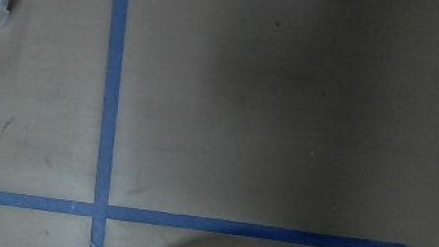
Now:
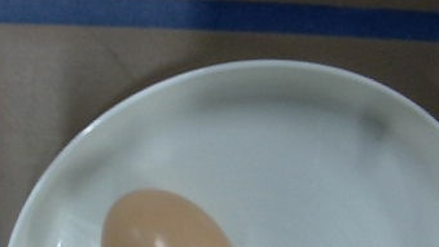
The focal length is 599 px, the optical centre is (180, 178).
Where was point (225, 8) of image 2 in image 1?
[220, 222]
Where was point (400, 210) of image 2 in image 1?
out of view
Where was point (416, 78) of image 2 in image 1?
out of view
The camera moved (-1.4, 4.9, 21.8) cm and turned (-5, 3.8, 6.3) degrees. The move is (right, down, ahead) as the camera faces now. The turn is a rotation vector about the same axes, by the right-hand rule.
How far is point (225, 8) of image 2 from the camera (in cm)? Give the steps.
In image 1: (220, 222)
Lens distortion: small
With the camera's turn undone = (220, 222) rotated by (5, -3.8, -6.3) degrees = (182, 167)
Shift in y = 167 - 8 = 159 px
Pixels from centre = 167 - 178 = -11 px
Depth = (focal length * move down - pixels from centre * move ahead) / shift = (599 * 4.9 - (-11) * 21.8) / 159 = (2935.1 - (-239.8)) / 159 = 3174.9 / 159 = 20.0 cm
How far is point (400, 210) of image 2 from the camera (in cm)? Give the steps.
In image 1: out of view, so can't triangulate
Depth ≈ 22.1 cm
